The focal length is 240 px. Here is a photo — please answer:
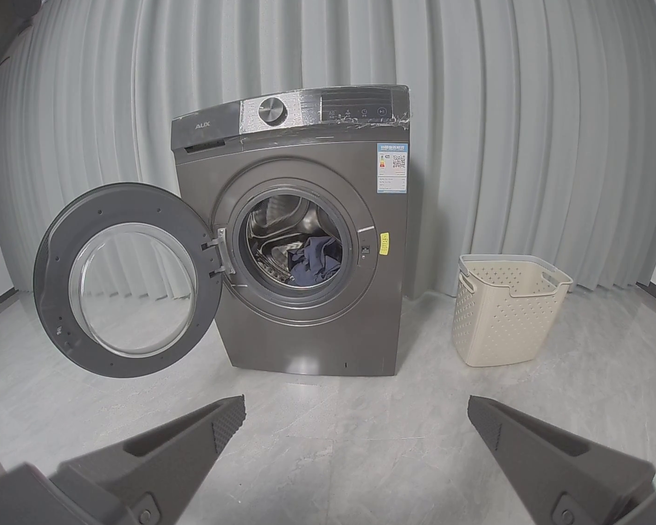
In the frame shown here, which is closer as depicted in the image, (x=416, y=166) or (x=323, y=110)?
(x=323, y=110)

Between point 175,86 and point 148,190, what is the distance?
0.91 metres

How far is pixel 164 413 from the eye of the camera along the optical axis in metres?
0.64

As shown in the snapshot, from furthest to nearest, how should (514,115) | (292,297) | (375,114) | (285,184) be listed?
1. (514,115)
2. (292,297)
3. (285,184)
4. (375,114)

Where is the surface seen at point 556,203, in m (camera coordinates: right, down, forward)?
(1.173, -0.331, 0.916)

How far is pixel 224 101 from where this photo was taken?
0.98m

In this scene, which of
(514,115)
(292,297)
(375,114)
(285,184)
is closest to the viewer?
(375,114)

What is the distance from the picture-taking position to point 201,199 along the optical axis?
1.941 ft

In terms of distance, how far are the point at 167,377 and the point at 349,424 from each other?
0.72 m

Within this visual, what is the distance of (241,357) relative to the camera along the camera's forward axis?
0.80 metres

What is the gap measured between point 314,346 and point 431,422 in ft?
1.38

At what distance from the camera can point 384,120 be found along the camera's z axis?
45.5 centimetres

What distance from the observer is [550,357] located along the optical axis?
681 millimetres

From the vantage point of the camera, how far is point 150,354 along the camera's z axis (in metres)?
0.50

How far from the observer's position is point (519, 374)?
65.3 cm

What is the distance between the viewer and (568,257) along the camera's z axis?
3.277ft

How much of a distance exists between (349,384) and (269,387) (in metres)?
0.27

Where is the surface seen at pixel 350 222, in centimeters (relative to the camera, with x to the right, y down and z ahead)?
(5.3, -9.7, 56.9)

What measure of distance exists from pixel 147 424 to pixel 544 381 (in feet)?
4.52

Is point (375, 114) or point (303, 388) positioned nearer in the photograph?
point (375, 114)

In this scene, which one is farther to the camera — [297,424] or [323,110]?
[297,424]

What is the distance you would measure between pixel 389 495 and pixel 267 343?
555mm

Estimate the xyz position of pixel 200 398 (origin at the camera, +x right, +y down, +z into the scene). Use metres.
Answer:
(-0.448, 0.458, 0.708)
